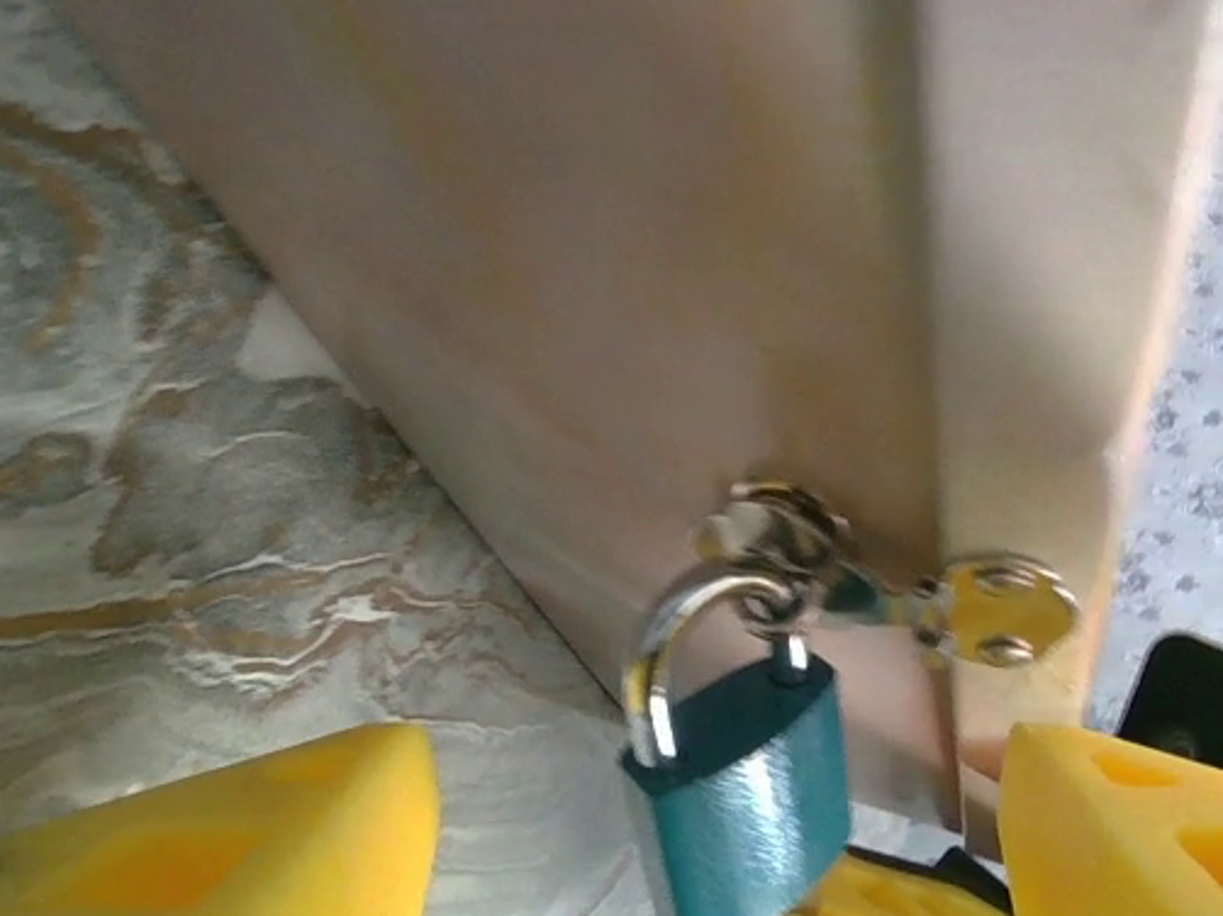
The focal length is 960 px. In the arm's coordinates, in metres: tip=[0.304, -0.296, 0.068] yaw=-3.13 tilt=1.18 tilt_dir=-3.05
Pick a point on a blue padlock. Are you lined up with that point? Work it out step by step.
Blue padlock: pixel (736, 771)
Spot straight below the gripper: (717, 777)
Error right in the image ≈ 0.000 m
Error up in the image ≈ 0.001 m
Image right, in the arm's axes = (cos(yaw), sin(yaw)) = (cos(-3.13), sin(-3.13)) = (-1.000, -0.012)
Image up, in the arm's axes = (-sin(yaw), cos(yaw)) = (0.012, -1.000)
Move = error right × image right + error up × image up = 0.000 × (-1.000, -0.012) + 0.001 × (0.012, -1.000) = (0.000, -0.001) m
New position = tip + move = (0.304, -0.296) + (0.000, -0.001) = (0.304, -0.297) m
Length of the move = √(0.000² + (-0.001)²) = 0.001 m
Lined up (within 0.02 m)? 0.001 < 0.02, so yes
